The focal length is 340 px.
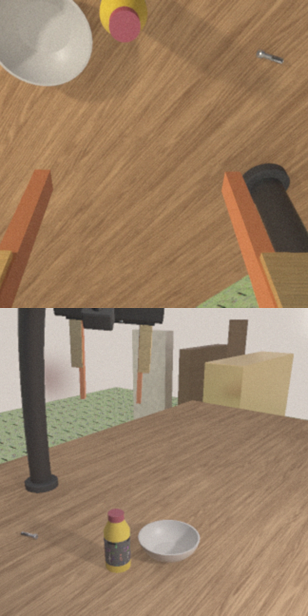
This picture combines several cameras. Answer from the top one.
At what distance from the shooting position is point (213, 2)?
427mm

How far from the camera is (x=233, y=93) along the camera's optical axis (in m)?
0.515

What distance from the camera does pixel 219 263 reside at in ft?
2.689

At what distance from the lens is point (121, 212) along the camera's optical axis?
66.7cm

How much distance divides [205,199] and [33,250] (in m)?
0.380

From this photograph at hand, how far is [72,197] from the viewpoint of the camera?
2.058 feet

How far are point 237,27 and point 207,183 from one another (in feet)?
0.954

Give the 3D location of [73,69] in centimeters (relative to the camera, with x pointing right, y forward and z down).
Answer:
(-10.4, 43.4, -10.9)

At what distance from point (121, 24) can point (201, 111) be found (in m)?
0.243

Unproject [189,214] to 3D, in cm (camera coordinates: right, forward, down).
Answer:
(7.2, 69.1, 12.3)

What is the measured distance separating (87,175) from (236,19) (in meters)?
0.342

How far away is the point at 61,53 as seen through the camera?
0.441m

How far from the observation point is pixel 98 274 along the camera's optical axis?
0.804m

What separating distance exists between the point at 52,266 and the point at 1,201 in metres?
0.229

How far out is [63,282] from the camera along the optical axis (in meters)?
0.813

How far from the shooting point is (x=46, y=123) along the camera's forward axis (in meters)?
0.517

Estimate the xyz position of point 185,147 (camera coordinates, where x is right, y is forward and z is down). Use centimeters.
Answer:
(5.2, 57.5, -1.0)

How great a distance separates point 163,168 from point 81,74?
22.2cm
